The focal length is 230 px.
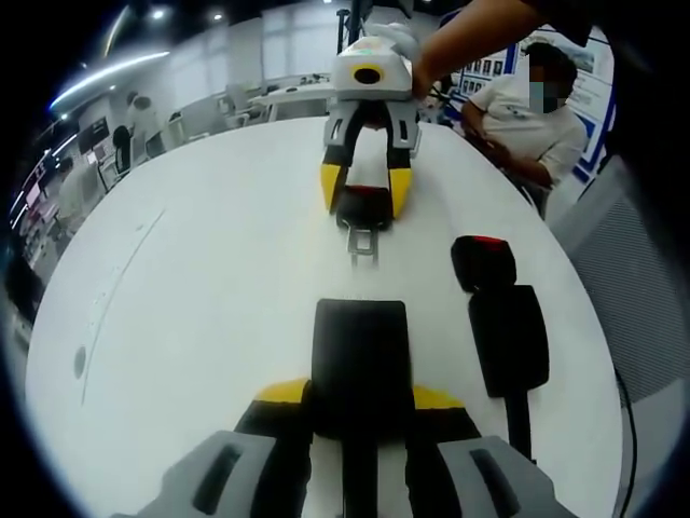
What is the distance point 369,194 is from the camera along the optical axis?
0.204m

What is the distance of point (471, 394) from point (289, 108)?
278.7 cm

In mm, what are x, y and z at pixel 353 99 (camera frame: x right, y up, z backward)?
(-3, 189, -188)

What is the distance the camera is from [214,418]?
0.103m

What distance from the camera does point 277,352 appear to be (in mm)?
136

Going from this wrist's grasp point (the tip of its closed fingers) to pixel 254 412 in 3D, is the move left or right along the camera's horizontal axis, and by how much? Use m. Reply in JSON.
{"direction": "left", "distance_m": 0.044}

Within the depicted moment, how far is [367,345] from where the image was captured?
0.104m

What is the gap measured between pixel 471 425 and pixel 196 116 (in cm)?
322.6

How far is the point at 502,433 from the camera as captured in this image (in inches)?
3.89

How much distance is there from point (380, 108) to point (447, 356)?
252 mm

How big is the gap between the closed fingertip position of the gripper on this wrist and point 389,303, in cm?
4.7

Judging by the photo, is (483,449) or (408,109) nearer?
(483,449)

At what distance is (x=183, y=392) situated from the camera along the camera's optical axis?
0.110m

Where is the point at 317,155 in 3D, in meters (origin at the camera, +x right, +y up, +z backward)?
(-0.062, 0.199, -0.330)

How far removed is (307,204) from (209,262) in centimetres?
12.1

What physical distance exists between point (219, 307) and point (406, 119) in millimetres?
245

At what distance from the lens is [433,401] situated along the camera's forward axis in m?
0.085

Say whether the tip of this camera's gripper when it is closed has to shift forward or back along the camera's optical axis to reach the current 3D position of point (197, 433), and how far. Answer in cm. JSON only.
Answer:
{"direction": "back", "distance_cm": 2.1}

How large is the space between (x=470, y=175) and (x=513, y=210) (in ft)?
0.326

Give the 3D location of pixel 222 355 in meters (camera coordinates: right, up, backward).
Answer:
(-0.091, -0.053, -0.131)

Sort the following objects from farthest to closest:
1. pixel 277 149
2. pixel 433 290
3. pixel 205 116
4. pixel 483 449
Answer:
pixel 205 116 → pixel 277 149 → pixel 433 290 → pixel 483 449

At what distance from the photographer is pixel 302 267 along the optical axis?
7.14 inches

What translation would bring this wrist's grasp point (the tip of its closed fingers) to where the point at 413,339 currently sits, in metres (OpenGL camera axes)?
(0.035, 0.018, -0.029)

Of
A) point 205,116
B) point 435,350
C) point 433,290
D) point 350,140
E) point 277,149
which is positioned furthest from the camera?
point 205,116

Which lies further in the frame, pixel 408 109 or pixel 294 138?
pixel 294 138

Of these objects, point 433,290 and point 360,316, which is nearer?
point 360,316

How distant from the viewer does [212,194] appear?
262mm
